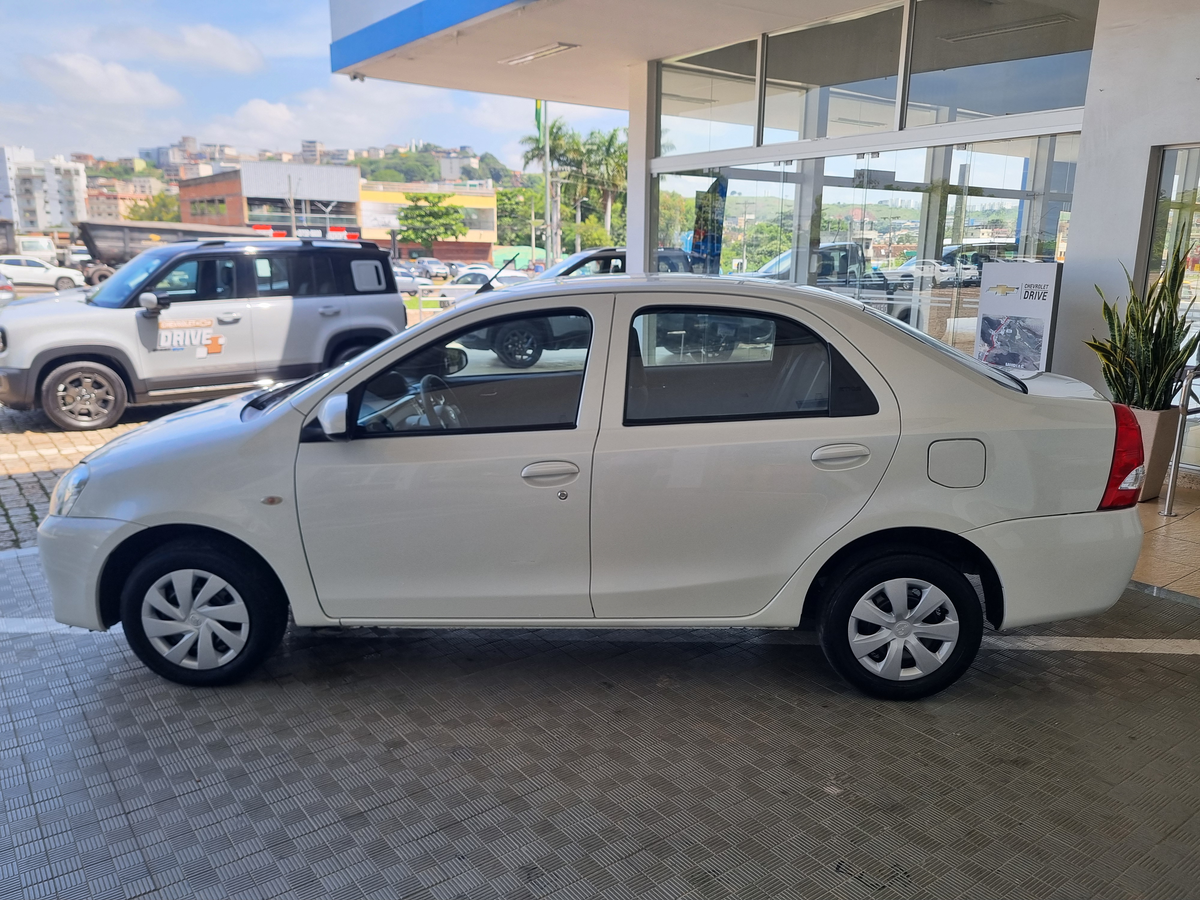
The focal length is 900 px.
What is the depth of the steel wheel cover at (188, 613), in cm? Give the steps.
Edge pixels: (141, 619), (249, 619)
Physical size ≈ 38.8 cm
Size in the image = 249 - 141 = 108 px
Depth = focal length · physical size / size in the image = 900 · 38.8 / 108 = 323.3 cm
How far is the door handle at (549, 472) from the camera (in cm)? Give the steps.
Edge pixels: (521, 476), (579, 469)
Physical size ≈ 20.1 cm
Size in the image = √((579 - 521)² + (476 - 469)²) = 58 px
Depth = focal length · physical size / size in the image = 900 · 20.1 / 58 = 311.9 cm
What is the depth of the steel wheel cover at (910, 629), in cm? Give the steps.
Edge pixels: (847, 629), (959, 629)
Physical size ≈ 40.2 cm
Size in the image = 959 - 847 = 112 px
Depth = focal length · physical size / size in the image = 900 · 40.2 / 112 = 323.0 cm
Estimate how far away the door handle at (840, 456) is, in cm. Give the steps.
Edge pixels: (811, 459), (870, 453)
Physical size ≈ 20.3 cm
Size in the image = √((870 - 811)² + (459 - 453)²) = 59 px
Depth = focal length · physical size / size in the image = 900 · 20.3 / 59 = 309.7 cm
